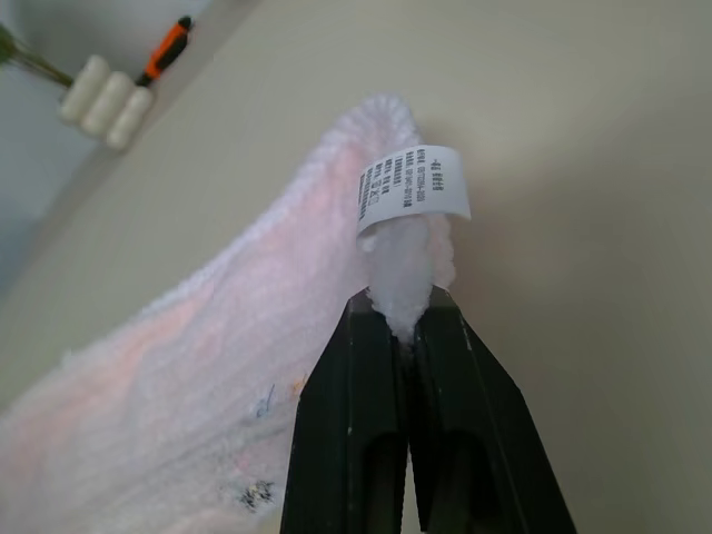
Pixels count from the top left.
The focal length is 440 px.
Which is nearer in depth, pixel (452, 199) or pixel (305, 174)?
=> pixel (452, 199)
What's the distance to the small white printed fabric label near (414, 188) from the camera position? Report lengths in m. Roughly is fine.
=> ~0.09 metres
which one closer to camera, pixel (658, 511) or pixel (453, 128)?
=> pixel (658, 511)
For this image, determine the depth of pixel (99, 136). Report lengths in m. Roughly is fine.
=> ~0.55 metres
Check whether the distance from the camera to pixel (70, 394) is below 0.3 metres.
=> yep
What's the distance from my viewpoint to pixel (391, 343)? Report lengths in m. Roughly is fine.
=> ~0.07 metres
